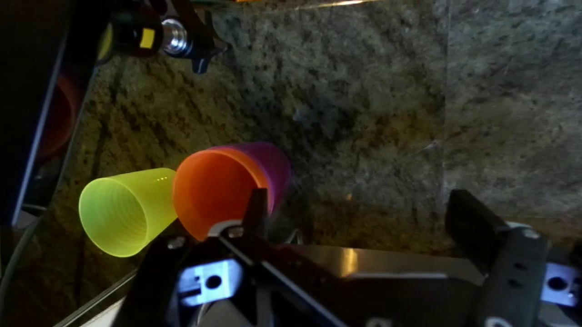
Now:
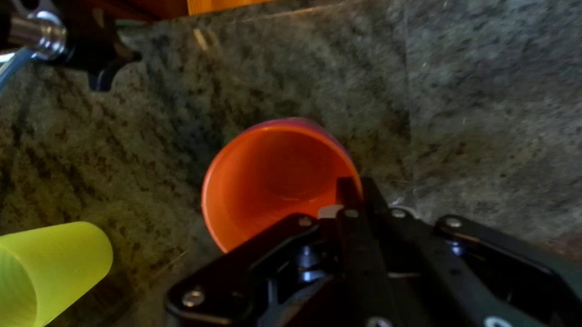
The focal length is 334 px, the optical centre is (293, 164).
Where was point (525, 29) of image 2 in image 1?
[559, 29]
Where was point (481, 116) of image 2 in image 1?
[509, 105]
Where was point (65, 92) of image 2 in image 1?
[152, 61]
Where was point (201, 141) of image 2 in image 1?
[264, 109]
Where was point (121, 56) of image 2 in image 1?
[217, 47]
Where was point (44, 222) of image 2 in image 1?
[135, 166]
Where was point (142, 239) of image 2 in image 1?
hidden
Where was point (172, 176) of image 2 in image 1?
[238, 137]
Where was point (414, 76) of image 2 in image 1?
[453, 65]
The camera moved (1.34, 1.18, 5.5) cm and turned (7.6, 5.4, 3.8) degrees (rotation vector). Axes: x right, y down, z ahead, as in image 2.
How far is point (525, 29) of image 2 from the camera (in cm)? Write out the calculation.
Same point in image 1: (559, 29)
Lens distortion: small
Corrected for the turn = (559, 29) rotated by (-7.6, -5.4, -3.8) degrees = (494, 71)
Shift in y = 71 - 29 = 42 px
Pixels from centre = 71 - 164 = -93 px
Depth = (focal length × move down - pixels from centre × move ahead) / shift = (334 × 1.18 - (-93) × 5.5) / 42 = (394.12 - (-511.5)) / 42 = 905.62 / 42 = 21.6 cm
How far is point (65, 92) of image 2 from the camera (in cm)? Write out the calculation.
Same point in image 1: (152, 61)
Lens distortion: small
Corrected for the turn = (152, 61) rotated by (-7.6, -5.4, -3.8) degrees = (113, 115)
Shift in x = 113 - 65 = 48 px
Pixels from centre = 113 - 293 = -180 px
Depth = (focal length × move right - pixels from centre × move ahead) / shift = (334 × 1.34 - (-180) × 5.5) / 48 = (447.56 - (-990)) / 48 = 1437.56 / 48 = 29.9 cm
